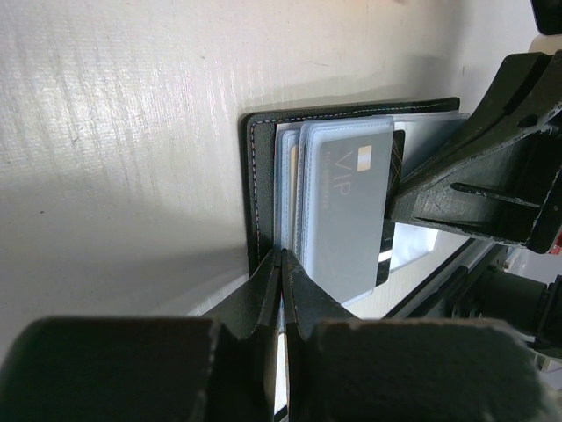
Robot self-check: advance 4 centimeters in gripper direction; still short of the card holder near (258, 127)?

no

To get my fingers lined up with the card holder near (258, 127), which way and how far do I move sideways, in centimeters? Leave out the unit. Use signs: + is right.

-0.7

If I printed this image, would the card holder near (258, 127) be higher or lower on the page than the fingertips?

higher

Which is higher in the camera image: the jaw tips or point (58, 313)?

the jaw tips

